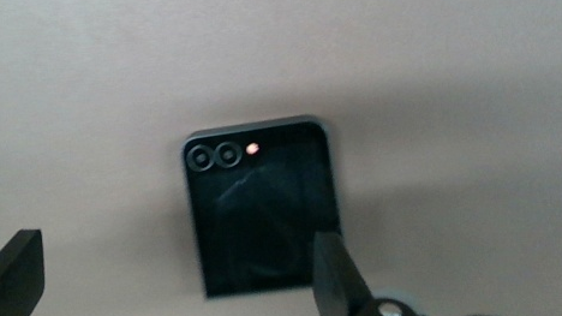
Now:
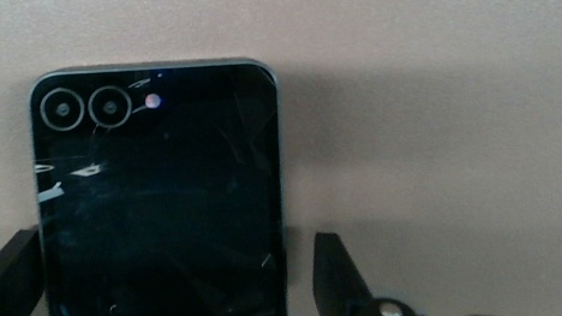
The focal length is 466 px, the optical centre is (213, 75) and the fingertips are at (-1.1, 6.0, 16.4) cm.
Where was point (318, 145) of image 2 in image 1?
[361, 145]
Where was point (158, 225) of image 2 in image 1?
[264, 221]
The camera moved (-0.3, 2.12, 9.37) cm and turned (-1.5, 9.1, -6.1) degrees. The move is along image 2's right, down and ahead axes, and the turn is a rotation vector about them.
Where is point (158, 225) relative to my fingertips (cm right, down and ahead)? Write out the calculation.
Match in image 1: (264, 221)
Lens distortion: small
Without the rotation = (264, 221) rotated by (1.5, -9.1, 6.1) degrees = (175, 208)
Shift in x = 175 − 158 = 17 px
Pixels from centre = 175 − 213 = -38 px
Depth = (focal length × move right − pixels from centre × move ahead) / shift = (466 × (-0.3) − (-38) × 9.37) / 17 = (-139.8 − (-356.06)) / 17 = 216.26 / 17 = 12.7 cm
Right of the camera = (x − centre x) × depth / focal length = (158 − 213) × 12.7 / 466 = -1.5 cm
Down from the camera = (y − centre y) × depth / focal length = (225 − 75) × 12.7 / 466 = 4.1 cm
Offset = (right, down, depth) − fingertips = (-1.5, 4.1, 12.7) − (-1.1, 6.0, 16.4) = (-0.4, -1.9, -3.7) cm
If I closed now, would that point be between the fingertips? no
